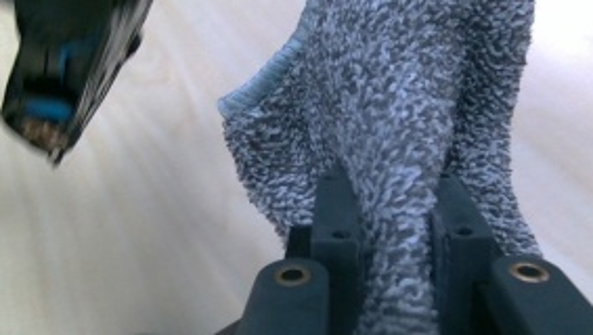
**Question:** Tell me the distance between the spot at (38, 7) and the cloth at (424, 61).
Options: 6 centimetres | 9 centimetres | 4 centimetres
**Answer:** 9 centimetres

**Question:** Given the cloth at (424, 61) and the spot at (32, 310), return the one farther from the camera.
Options: the cloth at (424, 61) | the spot at (32, 310)
**Answer:** the spot at (32, 310)

**Question:** How far does the camera sit from the spot at (114, 93)?
Options: 34 centimetres | 22 centimetres
**Answer:** 34 centimetres

**Question:** How far does the spot at (390, 99) lie from the point of view of this shot?
Options: 14 centimetres | 9 centimetres | 21 centimetres
**Answer:** 9 centimetres

